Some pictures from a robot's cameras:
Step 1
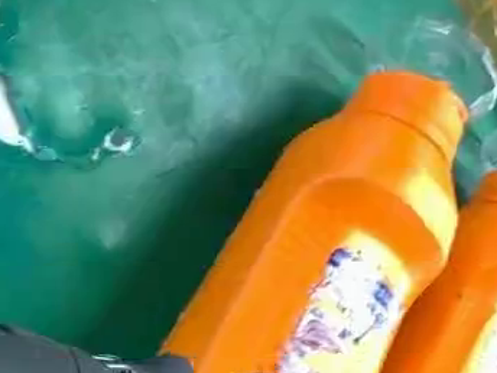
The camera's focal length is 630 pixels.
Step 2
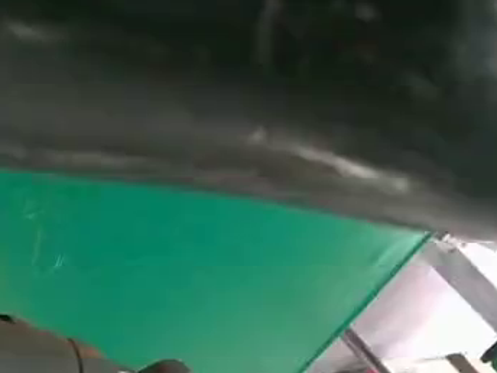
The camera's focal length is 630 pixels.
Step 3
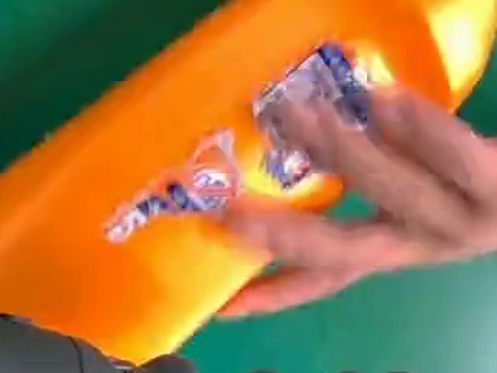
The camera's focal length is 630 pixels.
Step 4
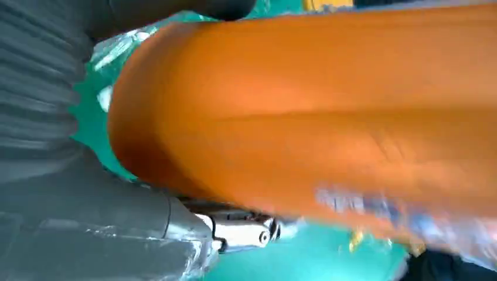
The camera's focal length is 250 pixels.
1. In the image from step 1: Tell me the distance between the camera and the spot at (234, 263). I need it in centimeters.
21.9
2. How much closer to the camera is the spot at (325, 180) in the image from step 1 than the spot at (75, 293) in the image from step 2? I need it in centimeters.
21.6
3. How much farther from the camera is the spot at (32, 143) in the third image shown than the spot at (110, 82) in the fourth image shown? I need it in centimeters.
3.2
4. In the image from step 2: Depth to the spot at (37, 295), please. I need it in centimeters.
41.8
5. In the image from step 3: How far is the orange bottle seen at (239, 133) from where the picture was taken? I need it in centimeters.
20.4
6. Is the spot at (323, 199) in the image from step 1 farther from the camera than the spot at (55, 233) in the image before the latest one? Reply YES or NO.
YES
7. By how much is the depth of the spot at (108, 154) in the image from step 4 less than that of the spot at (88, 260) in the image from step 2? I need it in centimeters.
21.4
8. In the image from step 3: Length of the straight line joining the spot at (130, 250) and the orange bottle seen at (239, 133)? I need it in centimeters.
5.1
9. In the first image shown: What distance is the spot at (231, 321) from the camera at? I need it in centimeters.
20.4
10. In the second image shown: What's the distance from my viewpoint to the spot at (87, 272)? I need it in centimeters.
43.3
